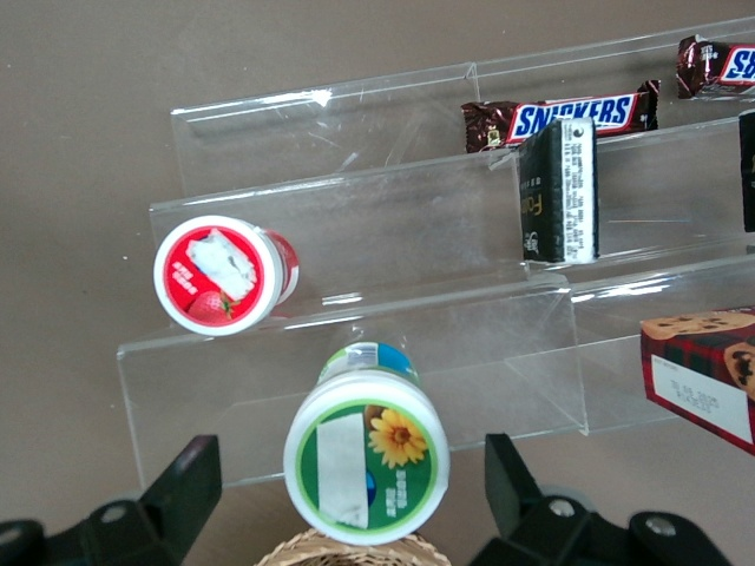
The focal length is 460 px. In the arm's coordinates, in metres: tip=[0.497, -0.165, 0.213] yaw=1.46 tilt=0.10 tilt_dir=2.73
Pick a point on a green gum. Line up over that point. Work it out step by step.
Green gum: at (367, 460)
Where the gripper would land: (354, 439)
Error right in the image ≈ 0.004 m
Error up in the image ≈ -0.003 m
Image right, in the arm's axes = (cos(yaw), sin(yaw)) = (cos(1.46), sin(1.46)) = (0.111, 0.994)
Image up, in the arm's axes = (-sin(yaw), cos(yaw)) = (-0.994, 0.111)
Move = error right * image right + error up * image up = 0.004 * (0.111, 0.994) + (-0.003) * (-0.994, 0.111) = (0.003, 0.004) m
New position = tip + move = (0.497, -0.165) + (0.003, 0.004) = (0.500, -0.161) m
Length of the move = sqrt(0.003^2 + 0.004^2) = 0.005 m
Lined up before moving (within 0.02 m)? 0.005 < 0.02, so yes
